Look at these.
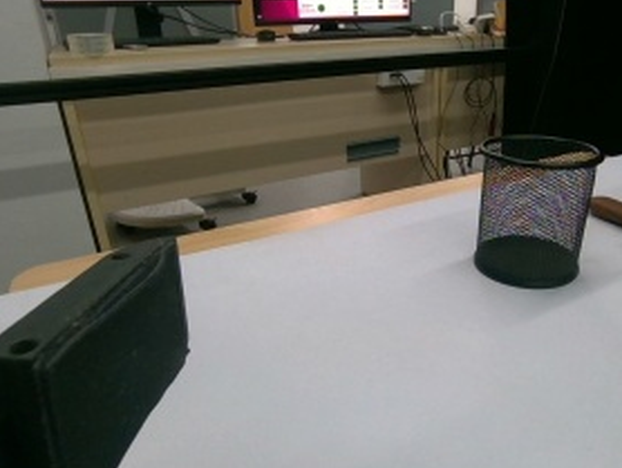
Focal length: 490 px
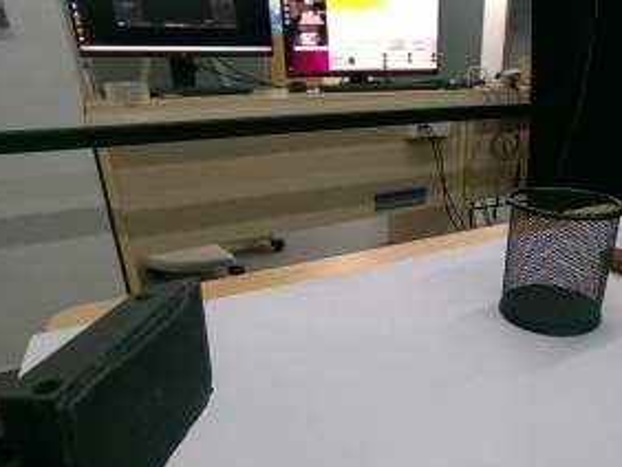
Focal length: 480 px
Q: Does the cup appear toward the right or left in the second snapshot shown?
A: right
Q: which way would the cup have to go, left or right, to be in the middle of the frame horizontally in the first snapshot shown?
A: left
